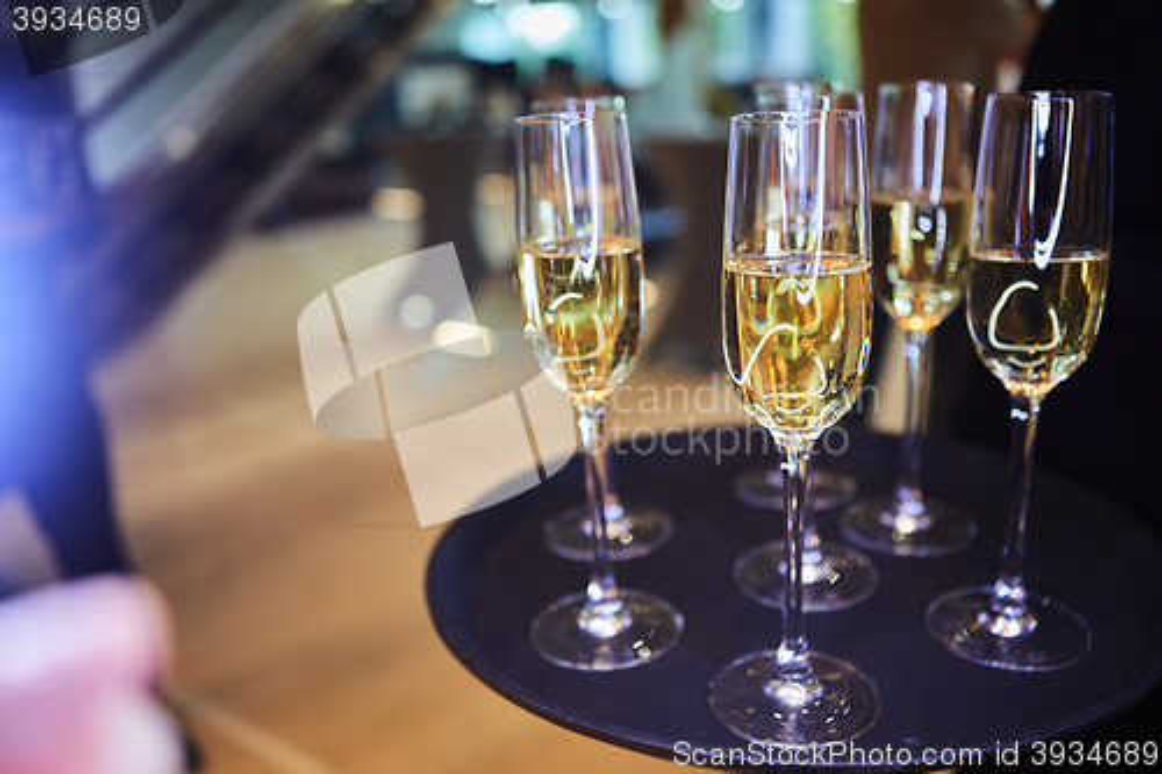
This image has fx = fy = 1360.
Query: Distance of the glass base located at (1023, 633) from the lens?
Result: It's roughly 21.3 in from the lens.
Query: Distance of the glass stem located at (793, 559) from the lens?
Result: It's roughly 19.4 in from the lens.
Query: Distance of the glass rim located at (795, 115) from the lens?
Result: It's roughly 17.7 in from the lens.
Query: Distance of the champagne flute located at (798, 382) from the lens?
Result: It's roughly 18.8 in from the lens.
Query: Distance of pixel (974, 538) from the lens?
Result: It's roughly 25.0 in from the lens.
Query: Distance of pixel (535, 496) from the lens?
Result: It's roughly 27.1 in from the lens.
